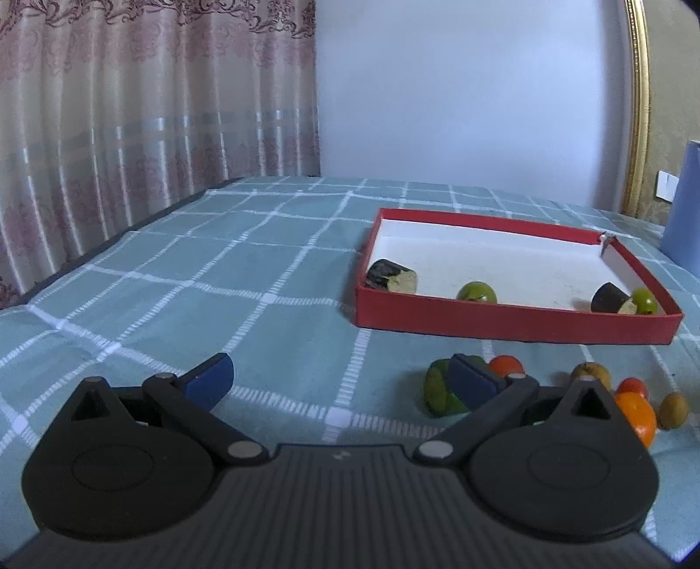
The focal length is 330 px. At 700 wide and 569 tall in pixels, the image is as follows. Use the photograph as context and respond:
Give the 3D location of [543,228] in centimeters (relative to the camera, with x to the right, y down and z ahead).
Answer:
(25.3, -6.1, 34.9)

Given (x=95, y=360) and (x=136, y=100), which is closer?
(x=95, y=360)

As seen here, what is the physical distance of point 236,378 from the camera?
191mm

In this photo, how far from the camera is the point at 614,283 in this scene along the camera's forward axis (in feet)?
0.93

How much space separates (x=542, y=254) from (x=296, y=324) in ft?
0.98

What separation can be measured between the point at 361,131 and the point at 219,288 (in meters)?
1.11

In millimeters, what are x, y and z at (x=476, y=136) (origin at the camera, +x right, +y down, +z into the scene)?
(477, -497, 1007)

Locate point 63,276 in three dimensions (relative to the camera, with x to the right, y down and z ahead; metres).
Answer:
(-0.360, -0.001, 0.310)

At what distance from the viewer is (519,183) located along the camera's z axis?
39.42 inches

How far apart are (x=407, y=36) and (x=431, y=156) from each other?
1.568ft

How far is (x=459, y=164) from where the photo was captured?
3.555 ft

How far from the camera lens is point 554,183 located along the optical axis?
3.068ft

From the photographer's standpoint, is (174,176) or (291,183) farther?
(174,176)

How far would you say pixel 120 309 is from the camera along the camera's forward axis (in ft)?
0.82

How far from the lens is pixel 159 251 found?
0.37 m

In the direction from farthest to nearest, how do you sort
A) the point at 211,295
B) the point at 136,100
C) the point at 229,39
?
the point at 229,39
the point at 136,100
the point at 211,295

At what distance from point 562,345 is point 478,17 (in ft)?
3.82

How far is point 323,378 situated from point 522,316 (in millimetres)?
143

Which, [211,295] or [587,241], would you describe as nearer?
[211,295]

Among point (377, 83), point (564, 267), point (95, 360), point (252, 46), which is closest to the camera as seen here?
point (95, 360)

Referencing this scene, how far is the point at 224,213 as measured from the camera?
0.49 m

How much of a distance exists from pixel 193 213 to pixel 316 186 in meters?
0.25

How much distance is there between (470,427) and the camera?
2.67 inches
